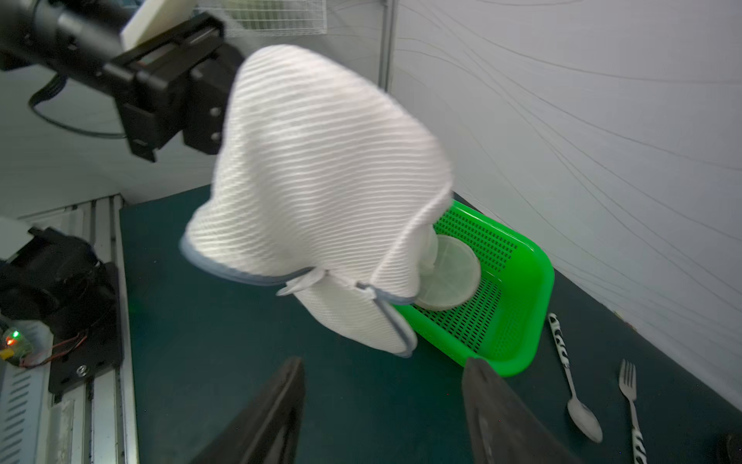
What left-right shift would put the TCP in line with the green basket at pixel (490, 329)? 19.4 centimetres right
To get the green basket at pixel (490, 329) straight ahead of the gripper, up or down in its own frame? down
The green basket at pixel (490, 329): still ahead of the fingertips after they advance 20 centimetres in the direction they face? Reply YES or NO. YES
